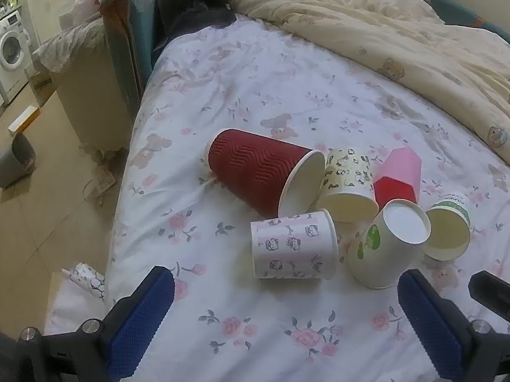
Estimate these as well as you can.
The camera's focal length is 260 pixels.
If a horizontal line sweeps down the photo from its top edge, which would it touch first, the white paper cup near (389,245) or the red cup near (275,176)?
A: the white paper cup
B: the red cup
B
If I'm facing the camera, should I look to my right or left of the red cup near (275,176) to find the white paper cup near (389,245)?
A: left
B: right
A
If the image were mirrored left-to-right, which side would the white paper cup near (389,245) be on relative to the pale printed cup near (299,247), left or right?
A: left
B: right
A
